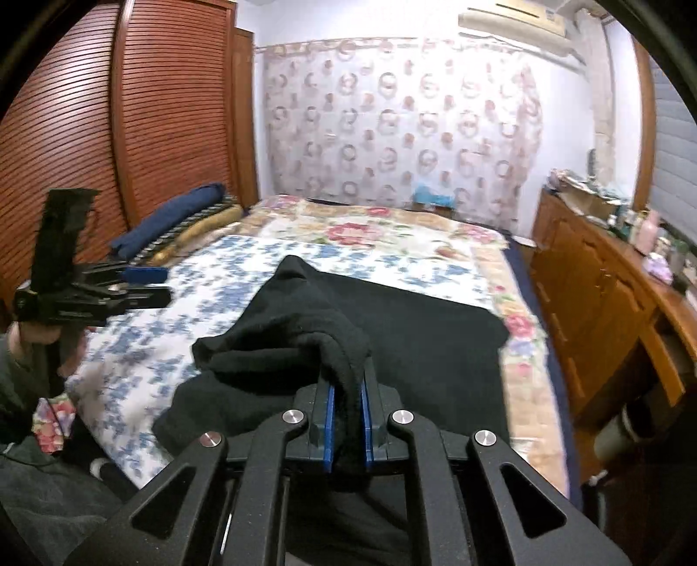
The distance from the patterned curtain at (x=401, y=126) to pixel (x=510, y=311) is 1.57 metres.
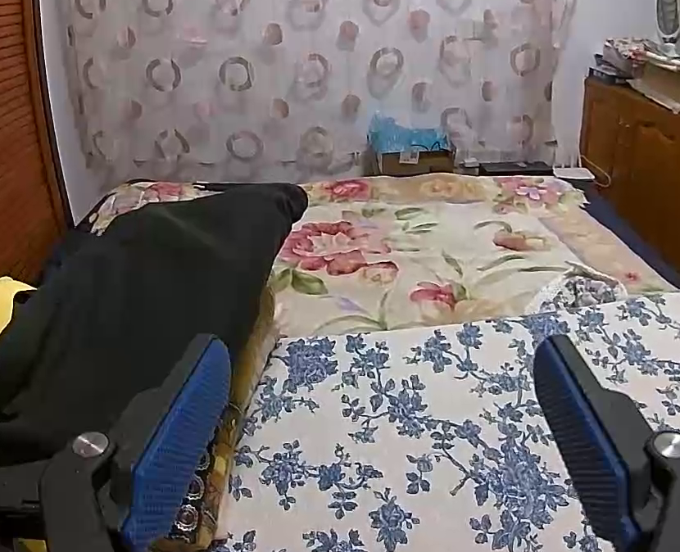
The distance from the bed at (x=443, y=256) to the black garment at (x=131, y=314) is 0.84 metres.
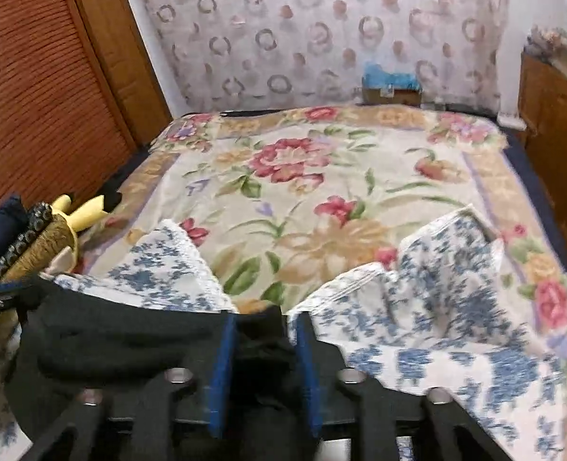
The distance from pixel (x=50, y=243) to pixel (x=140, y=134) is 1.04 metres.
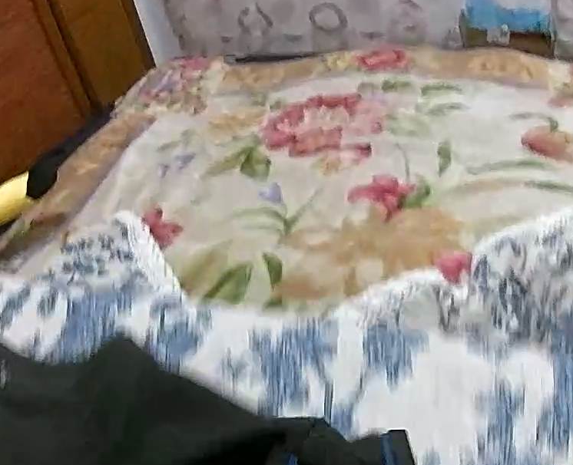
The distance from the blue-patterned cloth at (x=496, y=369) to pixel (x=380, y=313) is 0.31 metres.
